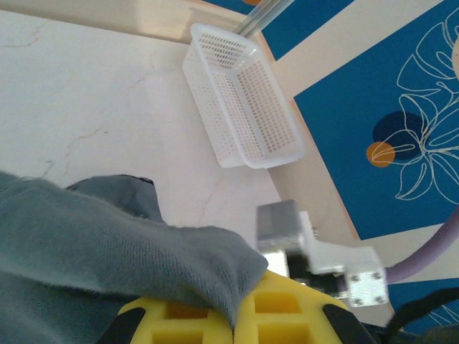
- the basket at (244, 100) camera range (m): 0.801
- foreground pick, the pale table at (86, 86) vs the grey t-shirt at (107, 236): grey t-shirt
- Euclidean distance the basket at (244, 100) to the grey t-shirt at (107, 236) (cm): 76.6
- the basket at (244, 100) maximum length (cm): 35.5
